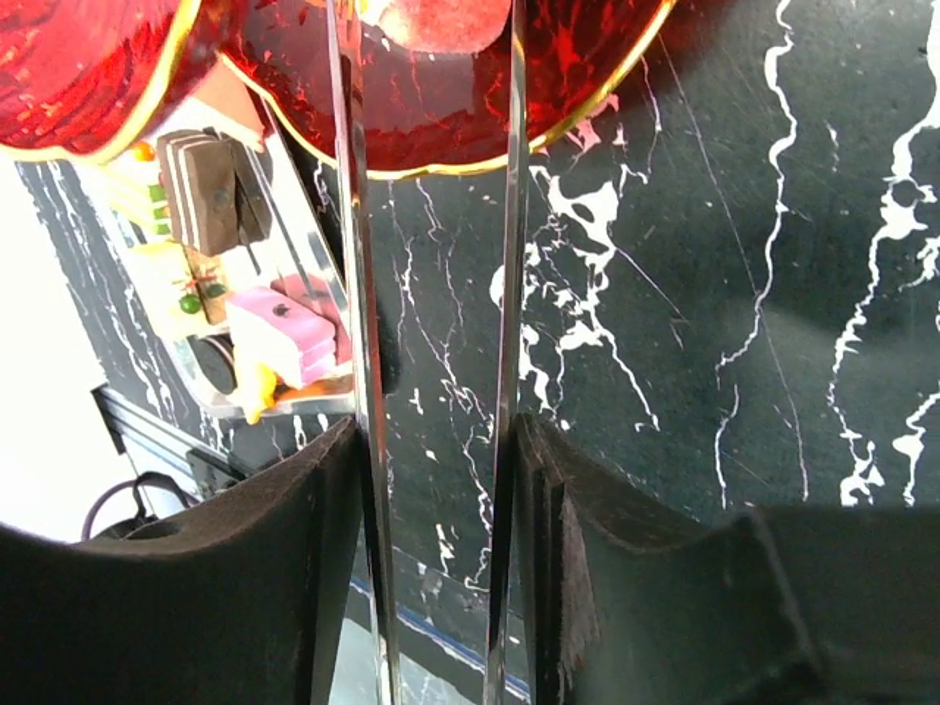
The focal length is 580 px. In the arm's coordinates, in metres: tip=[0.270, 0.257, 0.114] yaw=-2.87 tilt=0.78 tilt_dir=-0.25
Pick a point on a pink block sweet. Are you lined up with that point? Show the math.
Pink block sweet: pixel (275, 331)
Where the gripper would land, going straight down: (614, 305)
Gap right in the image ~ -0.181 m
Gap up in the image ~ -0.060 m
Image right, in the arm's axes = (cos(yaw), sin(yaw)) = (cos(-2.87), sin(-2.87)) = (-0.963, -0.268)
Image up, in the arm's axes = (-sin(yaw), cos(yaw)) = (0.268, -0.963)
Move = gap right * image right + gap up * image up = -0.181 * (-0.963, -0.268) + (-0.060) * (0.268, -0.963) = (0.158, 0.106) m
Target = tip + move = (0.270, 0.257) + (0.158, 0.106) = (0.428, 0.363) m
Length of the move = sqrt(0.158**2 + 0.106**2) = 0.190 m
Lined up (within 0.02 m)? 0.190 >= 0.02, so no
